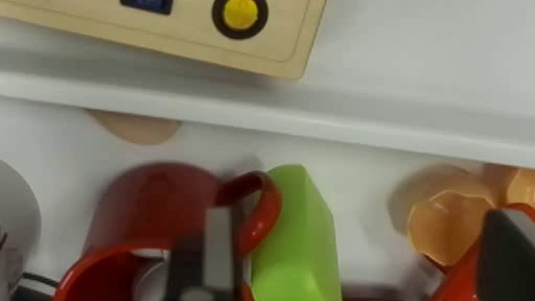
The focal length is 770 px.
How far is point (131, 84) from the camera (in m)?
0.336
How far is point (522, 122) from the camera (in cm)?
35.2
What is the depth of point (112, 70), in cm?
34.3
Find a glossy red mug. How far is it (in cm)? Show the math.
Position in the image: (159, 198)
Edge pixels: (57, 291), (255, 171)
Apparent size = sqrt((255 - 57)^2 + (291 - 171)^2) = 232 px
Real size: about 10.5 cm
Distance = focal length * real size / apparent size = 770 * 10.5 / 232 = 34.8 cm
